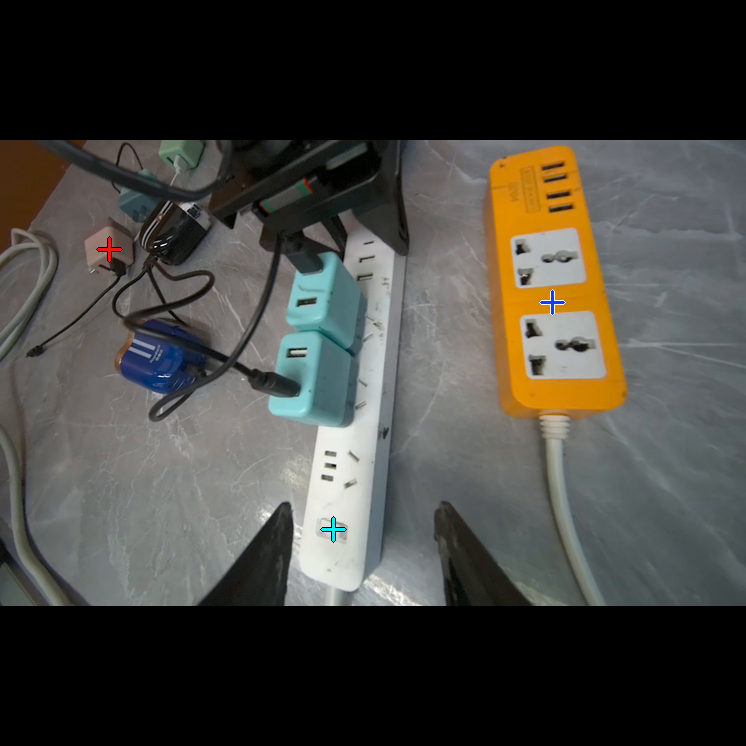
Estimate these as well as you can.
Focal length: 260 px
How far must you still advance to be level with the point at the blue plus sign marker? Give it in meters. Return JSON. {"estimate_m": 0.079}
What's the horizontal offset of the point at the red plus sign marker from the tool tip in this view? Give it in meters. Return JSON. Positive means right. {"right_m": -0.290}
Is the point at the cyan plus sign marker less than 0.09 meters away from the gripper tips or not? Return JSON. {"estimate": true}
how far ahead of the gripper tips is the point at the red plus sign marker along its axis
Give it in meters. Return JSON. {"estimate_m": 0.253}
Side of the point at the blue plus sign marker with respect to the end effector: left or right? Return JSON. {"estimate": "right"}
